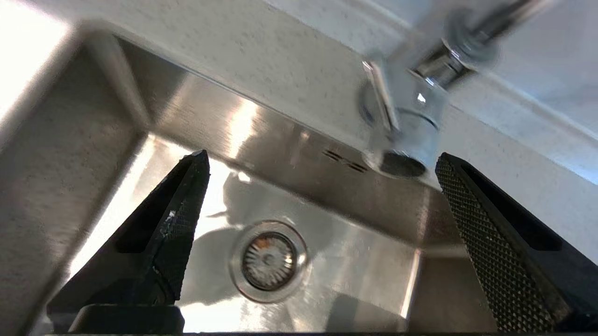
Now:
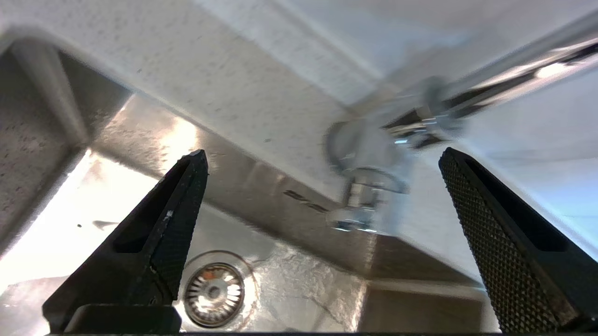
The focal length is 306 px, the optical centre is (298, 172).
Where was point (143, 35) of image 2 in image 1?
[183, 15]
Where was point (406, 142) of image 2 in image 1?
[435, 80]
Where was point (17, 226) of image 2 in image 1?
[103, 202]
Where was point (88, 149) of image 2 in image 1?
[151, 133]
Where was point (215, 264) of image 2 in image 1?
[268, 233]
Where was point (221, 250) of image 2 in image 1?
[272, 219]
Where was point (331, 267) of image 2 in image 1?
[381, 235]
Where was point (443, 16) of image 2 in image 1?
out of view
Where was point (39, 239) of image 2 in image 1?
[120, 212]
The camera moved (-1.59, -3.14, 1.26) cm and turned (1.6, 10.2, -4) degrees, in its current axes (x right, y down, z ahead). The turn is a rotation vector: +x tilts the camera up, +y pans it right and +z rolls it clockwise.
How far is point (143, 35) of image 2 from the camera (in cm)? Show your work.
Match in image 1: (183, 15)
Lens distortion: small
Corrected for the turn = (183, 15) rotated by (-1.6, -10.2, 4) degrees = (130, 3)
Parallax in y = 3 - 35 = -32 px
Pixels from centre = 3 - 172 = -169 px
Depth = (focal length * move down - pixels from centre * move ahead) / parallax = (306 * (-3.14) - (-169) * 1.26) / (-32) = (-960.84 - (-212.94)) / (-32) = -747.9 / (-32) = 23.4 cm
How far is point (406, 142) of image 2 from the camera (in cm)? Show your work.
Match in image 1: (435, 80)
Lens distortion: small
Corrected for the turn = (435, 80) rotated by (-1.6, -10.2, 4) degrees = (378, 102)
Parallax in y = 102 - 142 = -40 px
Pixels from centre = 102 - 172 = -70 px
Depth = (focal length * move down - pixels from centre * move ahead) / parallax = (306 * (-3.14) - (-70) * 1.26) / (-40) = (-960.84 - (-88.2)) / (-40) = -872.64 / (-40) = 21.8 cm
